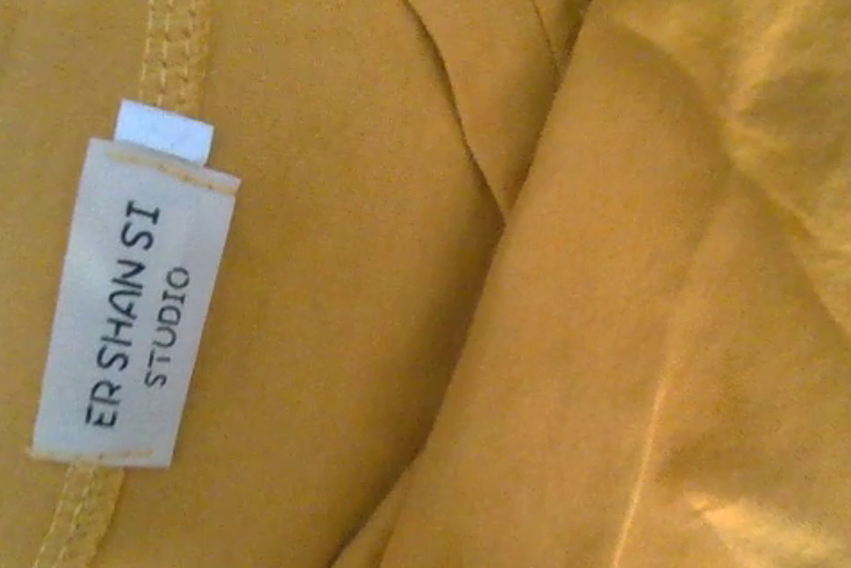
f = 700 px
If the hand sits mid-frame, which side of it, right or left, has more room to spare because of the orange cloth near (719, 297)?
left
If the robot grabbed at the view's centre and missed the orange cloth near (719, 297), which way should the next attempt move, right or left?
right
